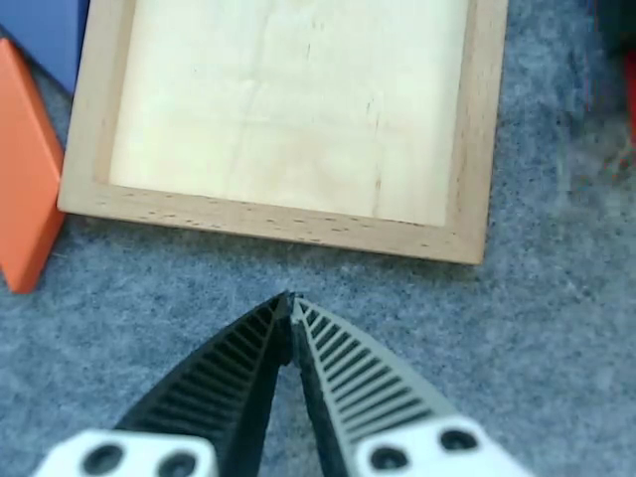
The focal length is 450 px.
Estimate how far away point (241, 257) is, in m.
0.133
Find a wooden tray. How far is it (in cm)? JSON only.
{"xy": [312, 121], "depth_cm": 13.6}
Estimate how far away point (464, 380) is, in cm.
12.8
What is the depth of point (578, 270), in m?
0.131
